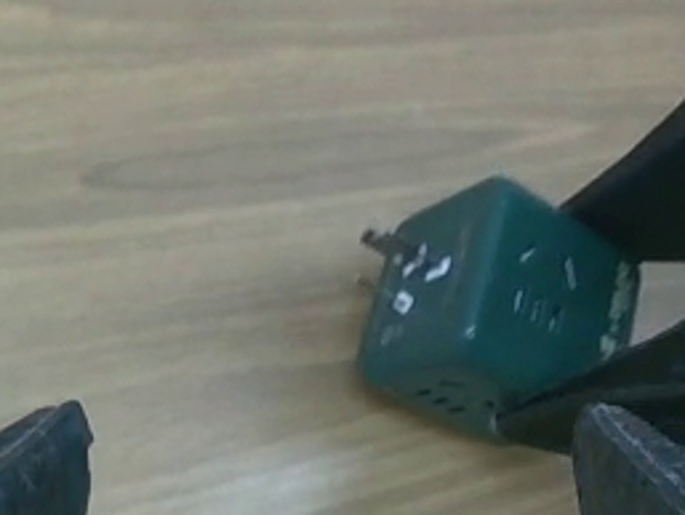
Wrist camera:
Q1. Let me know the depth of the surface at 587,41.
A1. About 16 in

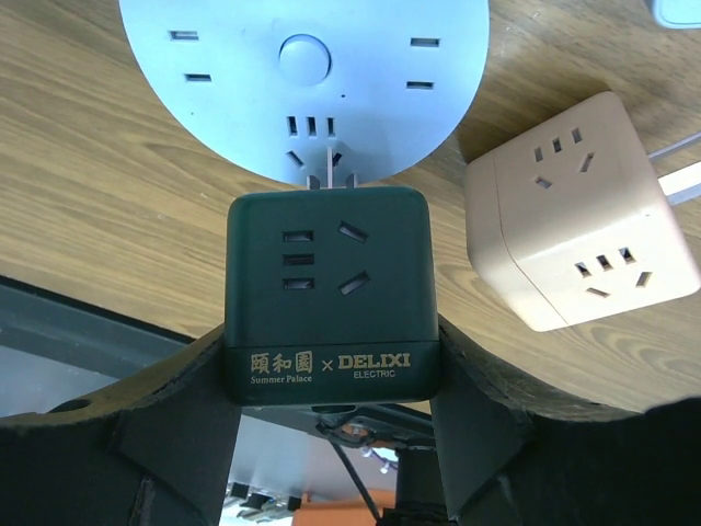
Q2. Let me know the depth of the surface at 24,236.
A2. About 10 in

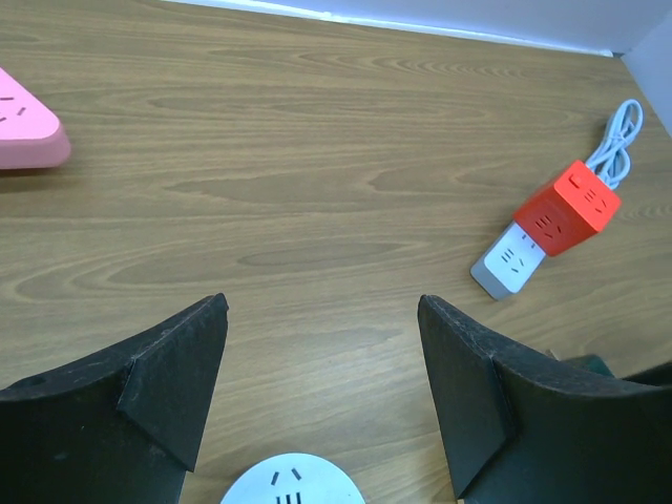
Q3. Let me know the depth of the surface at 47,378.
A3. About 3 in

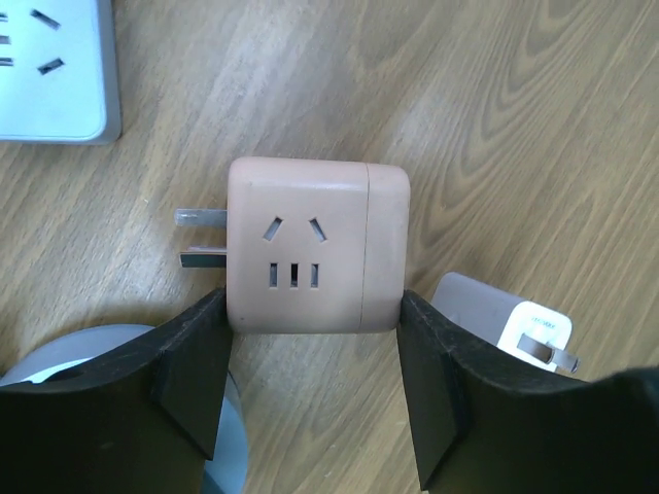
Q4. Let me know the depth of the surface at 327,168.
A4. About 5 in

